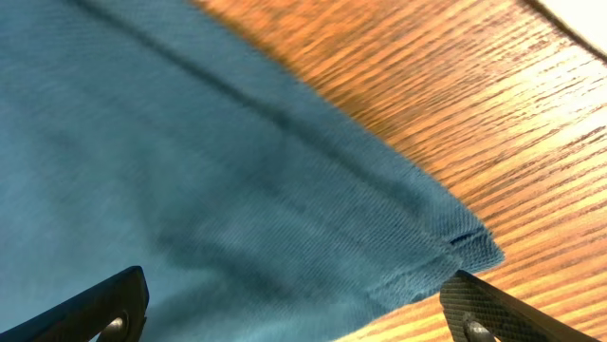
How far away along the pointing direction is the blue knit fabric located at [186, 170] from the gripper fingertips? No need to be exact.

1 cm

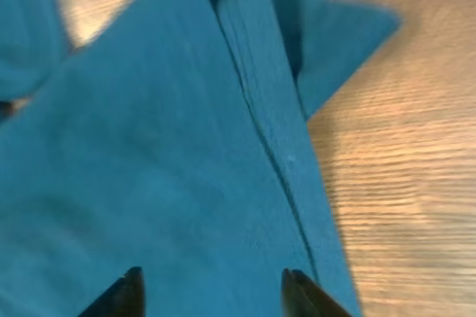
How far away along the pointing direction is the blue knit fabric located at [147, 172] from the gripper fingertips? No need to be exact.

11 cm

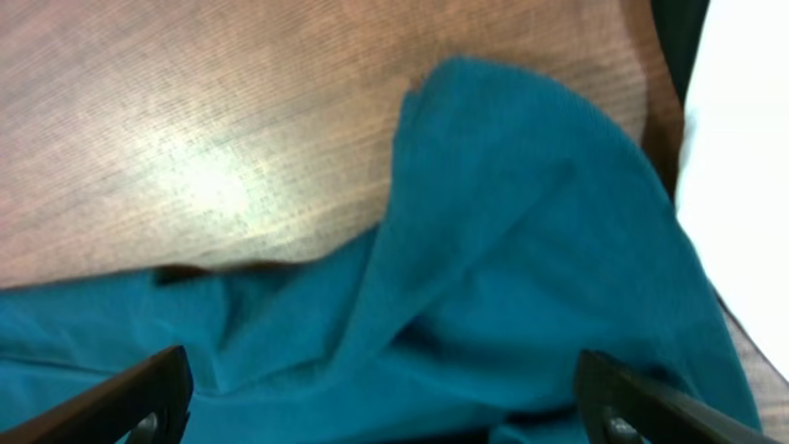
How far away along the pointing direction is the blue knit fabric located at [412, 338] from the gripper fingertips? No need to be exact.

7 cm

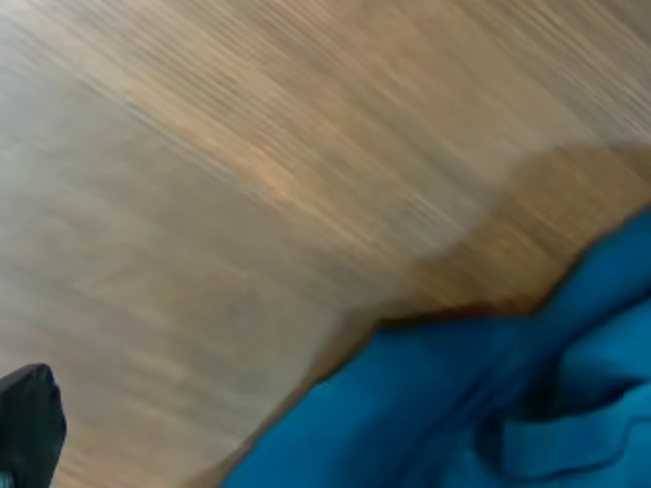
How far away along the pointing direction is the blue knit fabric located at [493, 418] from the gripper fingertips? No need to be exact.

13 cm

